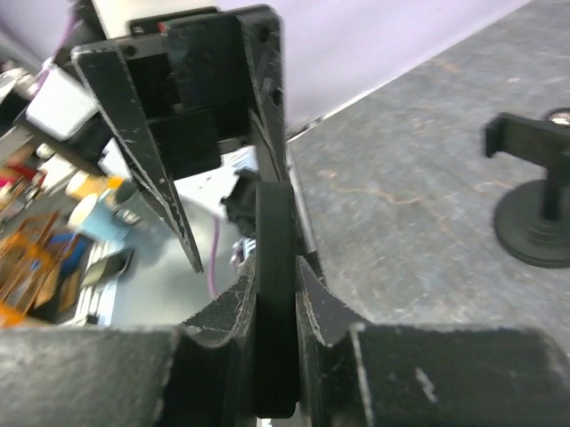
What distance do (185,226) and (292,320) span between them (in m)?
0.11

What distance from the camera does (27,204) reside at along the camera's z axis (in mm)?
3090

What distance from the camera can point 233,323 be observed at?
0.08 m

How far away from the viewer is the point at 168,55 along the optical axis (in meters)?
0.18

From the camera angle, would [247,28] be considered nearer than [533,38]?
Yes

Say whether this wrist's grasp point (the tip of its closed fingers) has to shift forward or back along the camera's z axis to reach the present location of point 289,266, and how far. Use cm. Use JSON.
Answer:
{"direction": "back", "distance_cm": 4.5}

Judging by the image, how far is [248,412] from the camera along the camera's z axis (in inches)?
3.25

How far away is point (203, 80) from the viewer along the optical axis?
0.20 m

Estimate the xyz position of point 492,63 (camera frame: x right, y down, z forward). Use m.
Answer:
(0.341, -0.246, 0.562)

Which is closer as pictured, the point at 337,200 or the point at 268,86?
the point at 268,86

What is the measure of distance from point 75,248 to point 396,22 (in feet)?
8.19

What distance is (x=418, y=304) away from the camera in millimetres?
426

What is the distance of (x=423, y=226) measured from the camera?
477mm

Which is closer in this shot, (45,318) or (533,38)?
(533,38)

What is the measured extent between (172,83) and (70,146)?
0.35 meters

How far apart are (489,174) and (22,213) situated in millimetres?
3568

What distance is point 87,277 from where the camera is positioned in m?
0.81

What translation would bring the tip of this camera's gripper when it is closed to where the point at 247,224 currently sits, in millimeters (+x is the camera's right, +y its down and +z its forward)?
(-48, -7, 328)

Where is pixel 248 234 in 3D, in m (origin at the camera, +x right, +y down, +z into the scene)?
(-0.049, 0.029, 0.498)

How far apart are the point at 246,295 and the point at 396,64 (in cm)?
74.9

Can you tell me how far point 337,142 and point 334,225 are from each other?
0.18 meters

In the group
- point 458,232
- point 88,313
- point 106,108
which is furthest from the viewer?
point 88,313

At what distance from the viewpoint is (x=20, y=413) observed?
2.9cm

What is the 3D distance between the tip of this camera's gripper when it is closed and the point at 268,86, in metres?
0.10

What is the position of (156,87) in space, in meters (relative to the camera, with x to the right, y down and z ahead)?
(-0.072, -0.072, 0.195)

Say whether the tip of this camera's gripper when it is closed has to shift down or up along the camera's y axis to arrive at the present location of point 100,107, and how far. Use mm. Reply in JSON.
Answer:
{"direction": "up", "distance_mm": 74}

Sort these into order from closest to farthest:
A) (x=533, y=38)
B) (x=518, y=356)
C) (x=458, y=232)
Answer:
(x=518, y=356) < (x=458, y=232) < (x=533, y=38)
